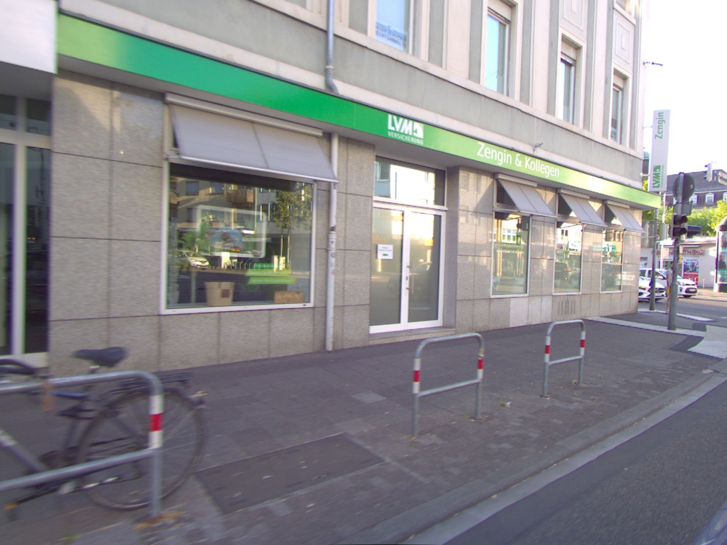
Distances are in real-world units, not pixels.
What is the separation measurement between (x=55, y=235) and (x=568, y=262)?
11.2 meters

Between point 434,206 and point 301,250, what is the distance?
302cm

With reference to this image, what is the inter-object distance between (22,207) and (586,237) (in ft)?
39.0

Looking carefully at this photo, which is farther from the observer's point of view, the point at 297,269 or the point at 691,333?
the point at 691,333

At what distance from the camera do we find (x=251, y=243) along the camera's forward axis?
6.93m

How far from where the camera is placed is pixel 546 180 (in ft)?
34.2

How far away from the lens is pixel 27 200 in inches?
200

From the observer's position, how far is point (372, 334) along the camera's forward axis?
25.0ft

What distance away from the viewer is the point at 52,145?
4.93m

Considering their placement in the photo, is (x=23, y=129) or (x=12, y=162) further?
(x=12, y=162)

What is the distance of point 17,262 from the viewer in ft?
16.6

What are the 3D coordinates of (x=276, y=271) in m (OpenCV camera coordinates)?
(-1.25, -0.02, 6.59)

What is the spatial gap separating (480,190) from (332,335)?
4388 millimetres

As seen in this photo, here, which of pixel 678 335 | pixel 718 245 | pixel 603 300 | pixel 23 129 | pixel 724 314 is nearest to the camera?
pixel 23 129

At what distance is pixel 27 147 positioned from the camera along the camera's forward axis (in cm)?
550

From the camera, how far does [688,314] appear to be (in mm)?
13610

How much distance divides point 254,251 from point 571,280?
28.4ft

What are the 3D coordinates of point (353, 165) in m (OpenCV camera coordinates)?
(-0.15, -1.66, 7.25)

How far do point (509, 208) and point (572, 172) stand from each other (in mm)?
2128

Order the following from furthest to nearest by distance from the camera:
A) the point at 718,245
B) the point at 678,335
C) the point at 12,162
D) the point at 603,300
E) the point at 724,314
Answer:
1. the point at 718,245
2. the point at 724,314
3. the point at 603,300
4. the point at 678,335
5. the point at 12,162

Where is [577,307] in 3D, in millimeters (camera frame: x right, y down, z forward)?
(5672, 897, 11702)

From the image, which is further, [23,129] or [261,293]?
[261,293]

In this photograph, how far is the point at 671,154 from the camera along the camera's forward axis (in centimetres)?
1372
